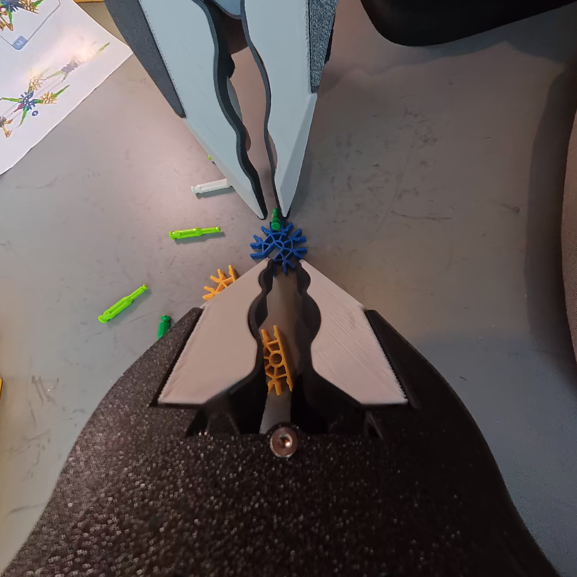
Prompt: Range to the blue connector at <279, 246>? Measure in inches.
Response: Its depth is about 6.3 in.

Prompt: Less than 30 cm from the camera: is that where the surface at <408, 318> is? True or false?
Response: true

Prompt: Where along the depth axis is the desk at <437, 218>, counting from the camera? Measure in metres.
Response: Around 0.153 m.

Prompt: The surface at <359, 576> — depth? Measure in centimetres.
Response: Somewhere near 3.7 cm.

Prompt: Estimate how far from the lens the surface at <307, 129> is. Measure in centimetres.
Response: About 12.2 cm from the camera.

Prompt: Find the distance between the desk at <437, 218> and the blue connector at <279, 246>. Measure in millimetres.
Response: It's about 102 mm.

